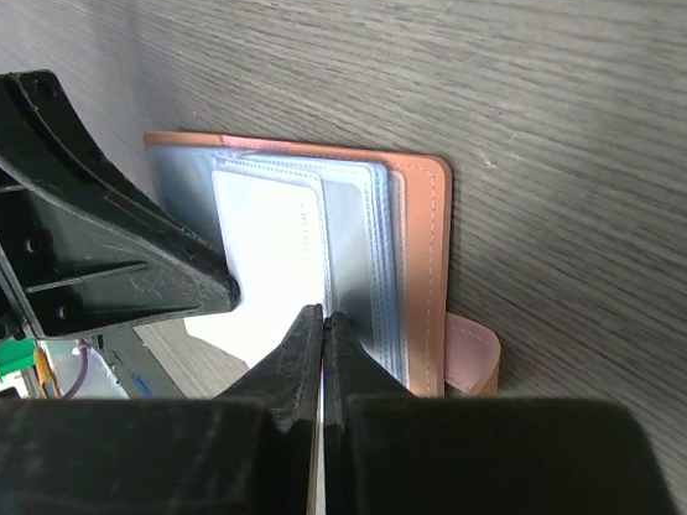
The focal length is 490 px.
**Give the depth of the spot at pixel (506, 274) relative to the camera. (Unit: millimeters)**
I'd estimate 111 mm.

**Tell me the distance between the camera and the spot at pixel (234, 358). (Unit: millimeters)**
Roughly 241 mm.

**What distance is the spot at pixel (468, 166) from the camera at? (Unit: millimeters)**
Maybe 110 mm.

